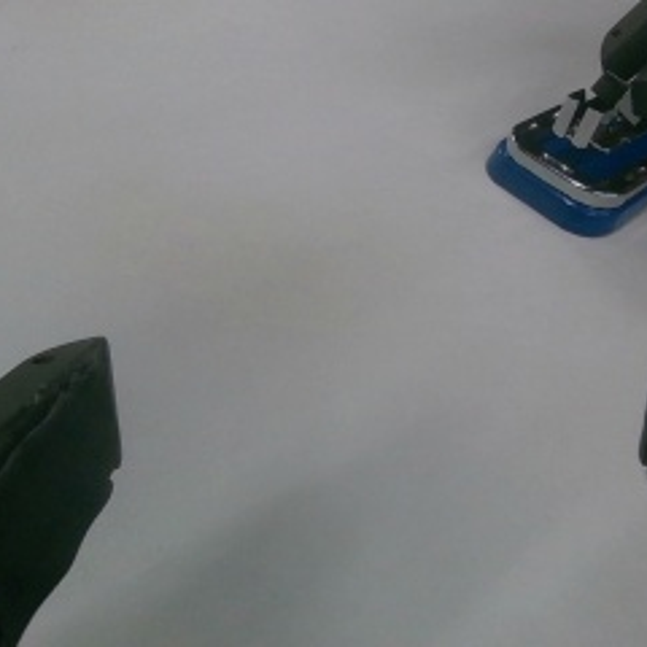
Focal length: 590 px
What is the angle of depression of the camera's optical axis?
50 degrees

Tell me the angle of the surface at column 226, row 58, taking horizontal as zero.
0 degrees

